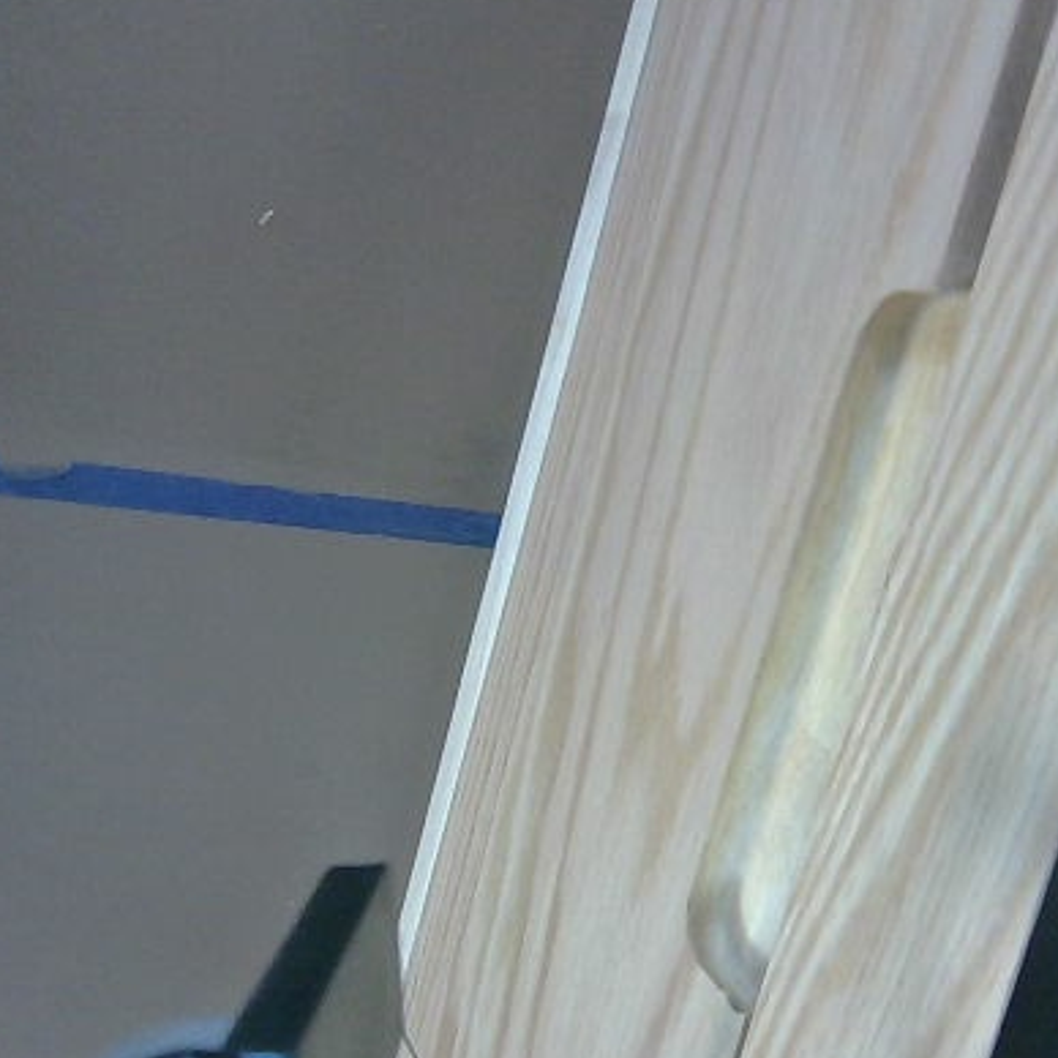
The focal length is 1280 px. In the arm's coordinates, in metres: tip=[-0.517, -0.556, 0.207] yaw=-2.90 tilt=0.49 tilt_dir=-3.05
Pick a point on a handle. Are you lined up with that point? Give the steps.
Handle: at (879, 429)
Spot straight below the gripper: (380, 548)
Gap right in the image ~ 0.050 m
Gap up in the image ~ 0.048 m
Image right, in the arm's axes = (cos(yaw), sin(yaw)) = (cos(-2.90), sin(-2.90)) = (-0.971, -0.239)
Image up, in the arm's axes = (-sin(yaw), cos(yaw)) = (0.239, -0.971)
Move = gap right * image right + gap up * image up = 0.050 * (-0.971, -0.239) + 0.048 * (0.239, -0.971) = (-0.037, -0.059) m
Goal = tip + move = (-0.517, -0.556) + (-0.037, -0.059) = (-0.554, -0.615) m
Length of the move = sqrt((-0.037)**2 + (-0.059)**2) = 0.070 m
Lined up (within 0.02 m)? 0.070 >= 0.02, so no
